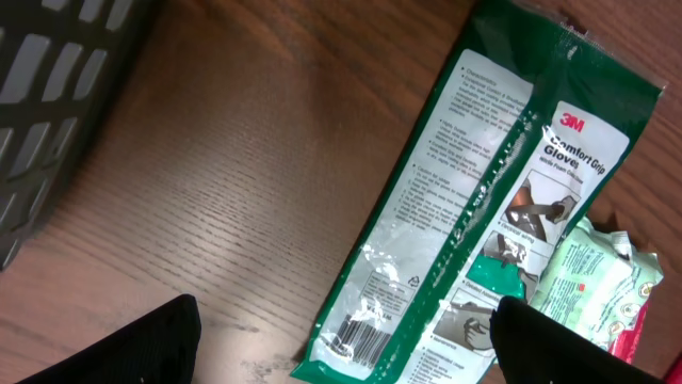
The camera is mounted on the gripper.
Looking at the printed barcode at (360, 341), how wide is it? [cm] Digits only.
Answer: 3.6
